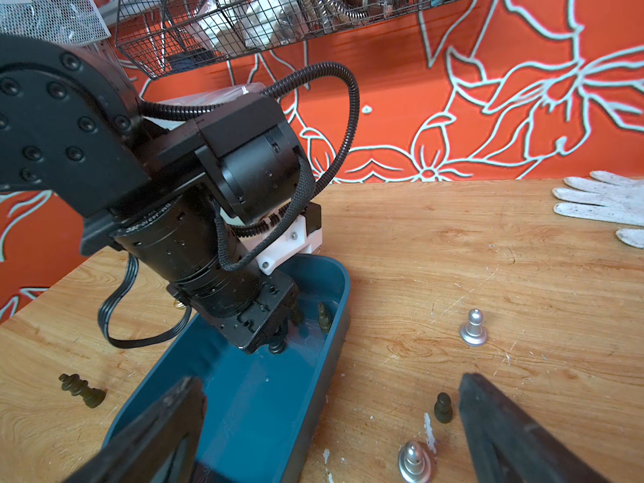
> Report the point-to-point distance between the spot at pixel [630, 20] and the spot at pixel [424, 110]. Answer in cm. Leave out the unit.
27.1
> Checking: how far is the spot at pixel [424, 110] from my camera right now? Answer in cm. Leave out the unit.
49.5
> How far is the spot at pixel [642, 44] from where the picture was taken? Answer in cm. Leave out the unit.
34.1
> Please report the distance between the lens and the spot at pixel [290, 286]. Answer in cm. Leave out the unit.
25.0
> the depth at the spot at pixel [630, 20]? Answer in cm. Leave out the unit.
33.3
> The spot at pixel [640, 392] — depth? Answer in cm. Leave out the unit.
21.6
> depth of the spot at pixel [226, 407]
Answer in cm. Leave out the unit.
29.4
